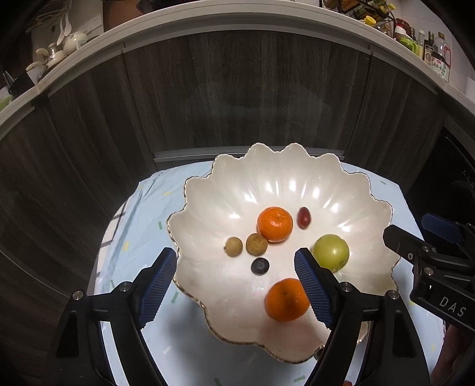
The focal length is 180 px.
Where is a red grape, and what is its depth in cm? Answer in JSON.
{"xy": [304, 217], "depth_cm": 24.0}
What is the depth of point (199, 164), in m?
0.354
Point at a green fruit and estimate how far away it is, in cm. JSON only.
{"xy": [331, 252], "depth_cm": 17.5}
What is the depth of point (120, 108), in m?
0.368
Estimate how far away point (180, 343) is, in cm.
15.3
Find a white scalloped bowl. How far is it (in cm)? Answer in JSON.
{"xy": [225, 175], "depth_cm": 25.9}
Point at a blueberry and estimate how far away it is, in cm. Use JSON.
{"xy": [259, 265], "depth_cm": 20.3}
